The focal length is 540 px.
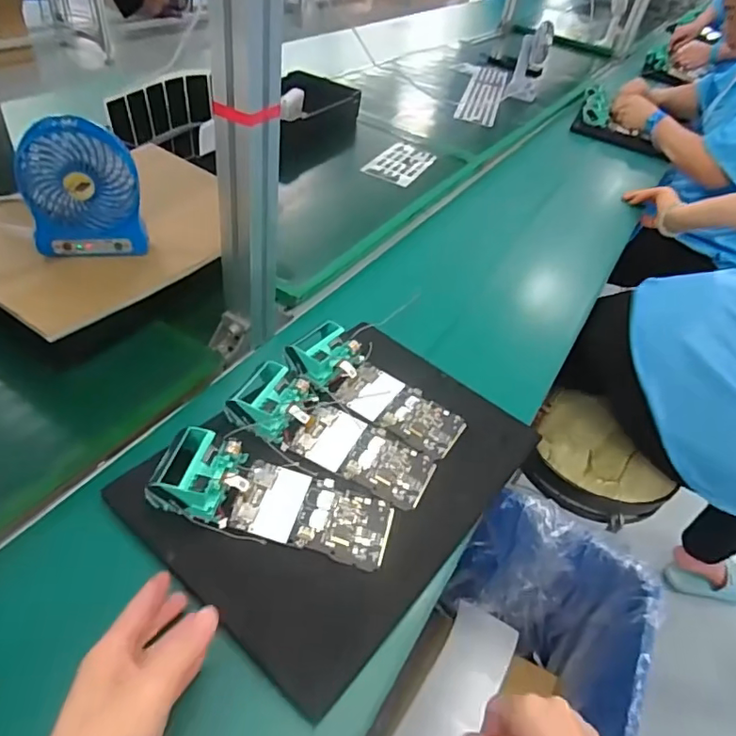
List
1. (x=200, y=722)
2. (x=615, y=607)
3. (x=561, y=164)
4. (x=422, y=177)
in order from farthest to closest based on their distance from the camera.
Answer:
(x=561, y=164) → (x=422, y=177) → (x=615, y=607) → (x=200, y=722)

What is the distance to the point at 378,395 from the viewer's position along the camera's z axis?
0.566 meters

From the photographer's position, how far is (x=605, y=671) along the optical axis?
0.606 meters

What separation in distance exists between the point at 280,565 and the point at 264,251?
0.293 metres

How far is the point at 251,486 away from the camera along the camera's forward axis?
0.464m

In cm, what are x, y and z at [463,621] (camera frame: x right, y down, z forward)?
(13.9, 36.8, 77.9)

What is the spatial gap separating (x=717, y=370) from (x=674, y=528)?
2.289ft

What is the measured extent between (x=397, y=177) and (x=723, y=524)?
102.5 cm

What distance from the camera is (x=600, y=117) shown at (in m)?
1.267

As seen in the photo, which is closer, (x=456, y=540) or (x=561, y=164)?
(x=456, y=540)

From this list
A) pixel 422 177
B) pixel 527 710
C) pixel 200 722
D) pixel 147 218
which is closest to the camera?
pixel 200 722

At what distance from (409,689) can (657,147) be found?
123.6cm

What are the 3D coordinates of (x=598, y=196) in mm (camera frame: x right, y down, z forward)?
(450, -336, 1051)

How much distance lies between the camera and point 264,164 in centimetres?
46.7

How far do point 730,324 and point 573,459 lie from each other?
303 millimetres

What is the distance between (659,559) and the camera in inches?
50.63

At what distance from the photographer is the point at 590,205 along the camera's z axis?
102.2cm

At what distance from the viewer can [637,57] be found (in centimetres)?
177.4

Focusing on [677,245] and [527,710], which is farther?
[677,245]

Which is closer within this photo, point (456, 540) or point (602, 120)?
point (456, 540)

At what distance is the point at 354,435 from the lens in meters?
0.523

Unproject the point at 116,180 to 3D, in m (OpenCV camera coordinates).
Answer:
(-0.241, -0.180, 0.515)
